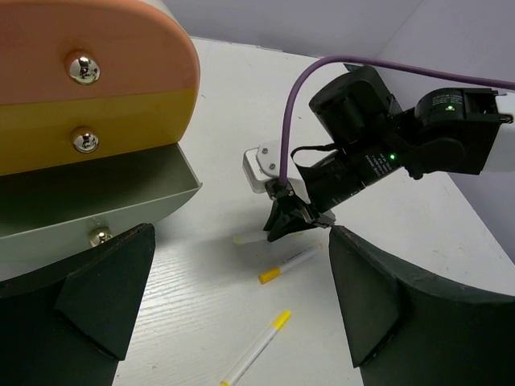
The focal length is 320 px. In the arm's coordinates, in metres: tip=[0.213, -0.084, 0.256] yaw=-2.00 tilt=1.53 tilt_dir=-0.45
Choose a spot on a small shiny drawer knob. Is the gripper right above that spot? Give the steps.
Small shiny drawer knob: at (83, 67)
Spot straight below the gripper: (151, 339)
Error right in the image ≈ -0.106 m
Error up in the image ≈ 0.121 m
Image right, in the arm's axes = (cos(yaw), sin(yaw)) = (cos(-2.00), sin(-2.00)) = (-0.416, -0.909)
Image up, in the arm's axes = (-sin(yaw), cos(yaw)) = (0.909, -0.416)
Move = error right × image right + error up × image up = -0.106 × (-0.416, -0.909) + 0.121 × (0.909, -0.416) = (0.154, 0.046) m
Goal = tip + move = (0.213, -0.084) + (0.154, 0.046) = (0.367, -0.038) m
Distance to move = √(0.154² + 0.046²) = 0.161 m
Lined up (within 0.02 m)? 0.161 ≥ 0.02, so no
